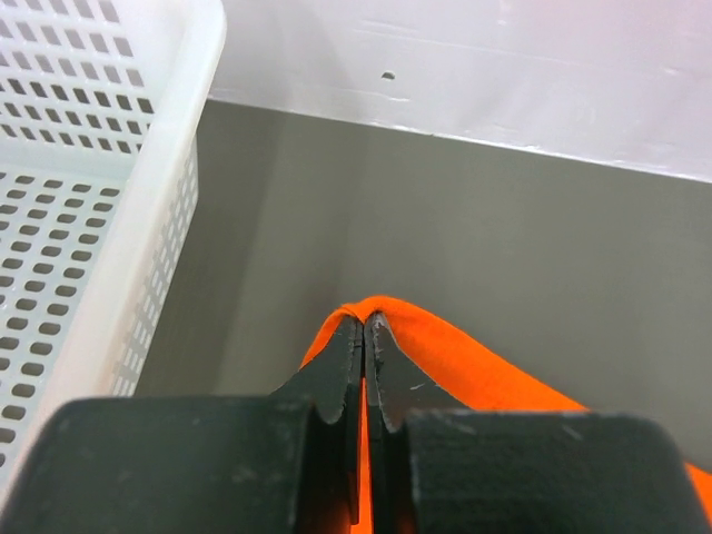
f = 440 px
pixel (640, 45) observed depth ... 18.7 centimetres
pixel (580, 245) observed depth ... 23.3 centimetres
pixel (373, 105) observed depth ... 25.0 centimetres
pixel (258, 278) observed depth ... 22.3 centimetres
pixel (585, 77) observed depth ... 20.6 centimetres
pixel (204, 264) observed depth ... 22.5 centimetres
